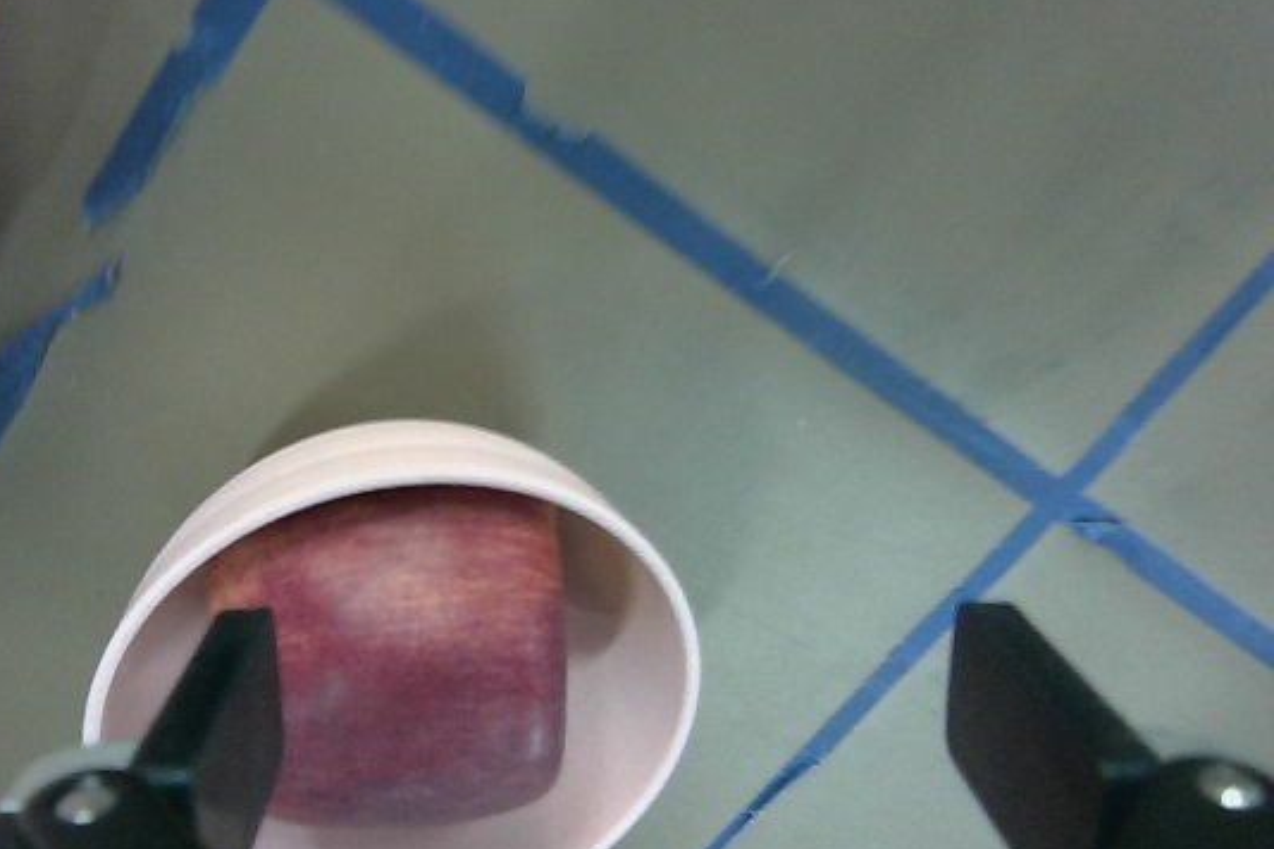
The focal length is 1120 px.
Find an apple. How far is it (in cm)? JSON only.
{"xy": [411, 595], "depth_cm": 19.0}
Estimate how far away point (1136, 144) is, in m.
0.254
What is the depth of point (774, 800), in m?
0.330
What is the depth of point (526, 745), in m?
0.199
